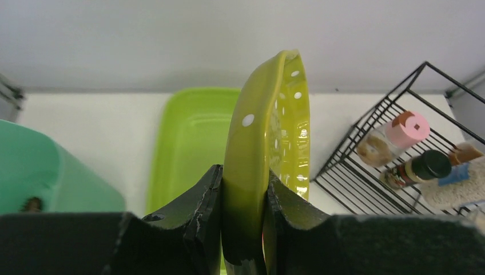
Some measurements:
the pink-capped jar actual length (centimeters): 11.8
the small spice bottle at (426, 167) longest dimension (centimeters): 10.4
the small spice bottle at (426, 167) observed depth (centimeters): 33.2
